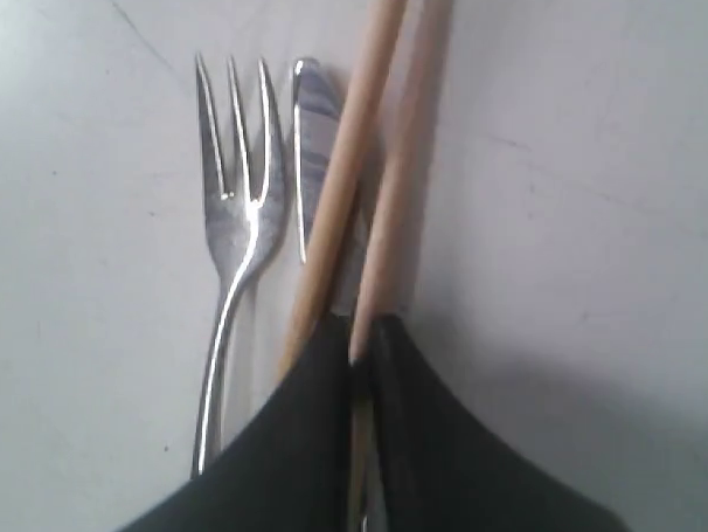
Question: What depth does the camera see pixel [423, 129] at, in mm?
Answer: 140 mm

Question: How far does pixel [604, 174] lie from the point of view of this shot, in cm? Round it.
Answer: 13 cm

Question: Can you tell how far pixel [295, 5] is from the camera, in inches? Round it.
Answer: 6 in

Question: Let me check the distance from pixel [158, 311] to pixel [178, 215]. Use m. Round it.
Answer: 0.03 m

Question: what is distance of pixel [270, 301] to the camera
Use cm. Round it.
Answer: 15 cm

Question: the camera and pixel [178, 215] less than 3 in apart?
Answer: No

